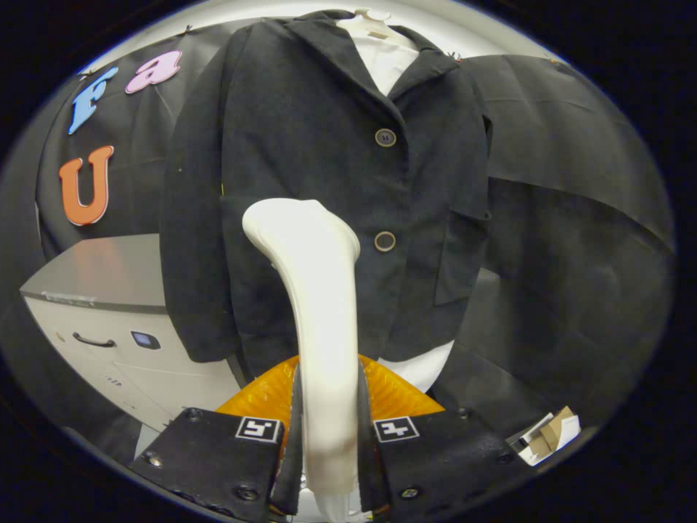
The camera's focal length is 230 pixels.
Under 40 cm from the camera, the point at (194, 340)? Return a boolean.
True
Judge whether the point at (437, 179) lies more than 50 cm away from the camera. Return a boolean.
False
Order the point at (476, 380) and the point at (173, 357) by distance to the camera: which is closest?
point at (173, 357)
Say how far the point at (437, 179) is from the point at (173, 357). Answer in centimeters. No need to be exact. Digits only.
42
